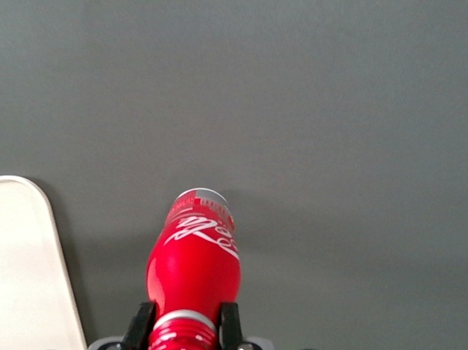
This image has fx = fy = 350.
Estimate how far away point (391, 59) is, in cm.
28.0
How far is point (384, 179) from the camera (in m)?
0.30
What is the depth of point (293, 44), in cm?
28.1
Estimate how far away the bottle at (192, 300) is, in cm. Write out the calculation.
True span: about 3.8 cm
Edge pixels: (150, 299), (232, 301)
Apparent span = sqrt((232 - 150)^2 + (301 - 299)^2) = 82 px
Depth = focal length * true span / apparent span = 350 * 3.8 / 82 = 16.2 cm
